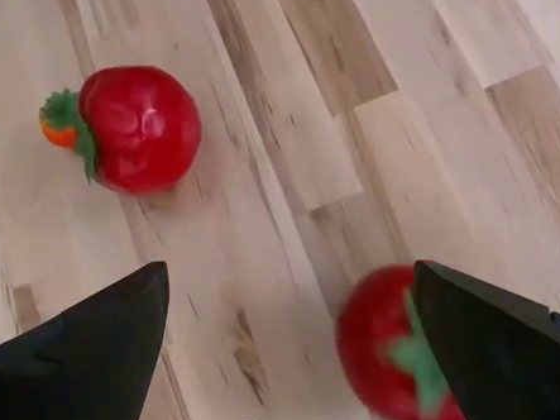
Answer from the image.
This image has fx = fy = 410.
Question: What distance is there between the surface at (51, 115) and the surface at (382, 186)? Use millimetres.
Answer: Around 202mm

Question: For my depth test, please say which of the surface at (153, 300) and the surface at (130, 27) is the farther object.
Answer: The surface at (130, 27)

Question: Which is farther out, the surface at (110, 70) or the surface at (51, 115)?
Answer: The surface at (51, 115)

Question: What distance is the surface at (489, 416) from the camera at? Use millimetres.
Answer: Around 80mm

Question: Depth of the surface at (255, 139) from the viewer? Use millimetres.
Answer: Around 254mm

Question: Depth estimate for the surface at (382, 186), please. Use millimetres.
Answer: Around 241mm

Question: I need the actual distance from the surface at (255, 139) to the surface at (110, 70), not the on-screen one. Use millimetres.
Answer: Around 91mm

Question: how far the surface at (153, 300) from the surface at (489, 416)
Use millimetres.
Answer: Around 72mm

